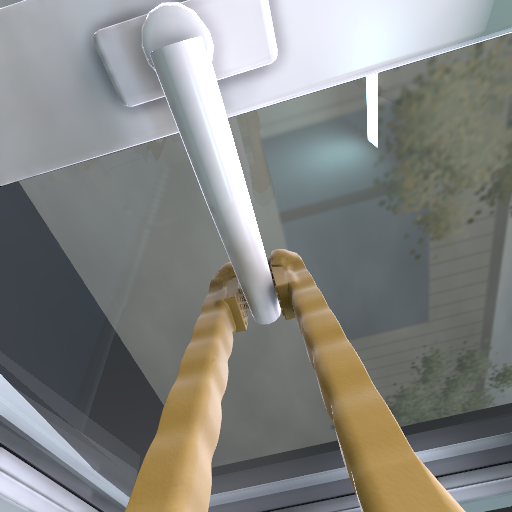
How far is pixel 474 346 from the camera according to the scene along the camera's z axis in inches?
107.91

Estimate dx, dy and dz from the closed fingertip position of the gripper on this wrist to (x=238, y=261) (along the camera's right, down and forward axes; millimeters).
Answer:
(-9, -10, -41)

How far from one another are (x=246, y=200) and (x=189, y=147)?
28mm

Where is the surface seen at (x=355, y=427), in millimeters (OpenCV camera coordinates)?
(21, 35, 64)

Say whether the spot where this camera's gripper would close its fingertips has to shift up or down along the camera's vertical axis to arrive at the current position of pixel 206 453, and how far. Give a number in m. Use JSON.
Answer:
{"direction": "down", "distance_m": 0.037}

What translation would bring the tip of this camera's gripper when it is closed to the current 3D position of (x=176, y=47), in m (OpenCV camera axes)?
(-0.025, -0.072, -0.085)

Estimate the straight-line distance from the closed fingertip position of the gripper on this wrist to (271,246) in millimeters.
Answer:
1981

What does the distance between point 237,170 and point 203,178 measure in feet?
0.041

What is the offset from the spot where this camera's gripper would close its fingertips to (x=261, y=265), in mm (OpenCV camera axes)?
(1, -8, -37)

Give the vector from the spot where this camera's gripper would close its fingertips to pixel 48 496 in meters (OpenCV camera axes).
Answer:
(-0.259, 0.286, 0.211)

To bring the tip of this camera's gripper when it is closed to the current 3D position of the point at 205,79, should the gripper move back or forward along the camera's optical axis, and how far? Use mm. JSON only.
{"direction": "back", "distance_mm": 78}

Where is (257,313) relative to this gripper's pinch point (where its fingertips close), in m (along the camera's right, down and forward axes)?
(-0.001, 0.016, -0.021)

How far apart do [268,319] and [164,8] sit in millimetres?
126

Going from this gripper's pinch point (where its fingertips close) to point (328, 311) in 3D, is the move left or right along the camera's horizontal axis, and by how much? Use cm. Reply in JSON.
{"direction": "right", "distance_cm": 2.3}

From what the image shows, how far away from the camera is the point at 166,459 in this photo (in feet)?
0.227

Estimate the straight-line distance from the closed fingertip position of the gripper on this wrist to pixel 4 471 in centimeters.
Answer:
39.7

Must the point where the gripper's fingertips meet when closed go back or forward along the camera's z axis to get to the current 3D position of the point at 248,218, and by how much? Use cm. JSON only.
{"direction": "back", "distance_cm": 5.1}

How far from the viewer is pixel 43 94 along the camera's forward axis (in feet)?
0.443

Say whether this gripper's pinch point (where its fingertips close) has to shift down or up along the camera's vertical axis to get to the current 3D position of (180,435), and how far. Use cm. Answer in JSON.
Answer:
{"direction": "down", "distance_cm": 3.1}

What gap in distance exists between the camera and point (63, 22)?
122mm
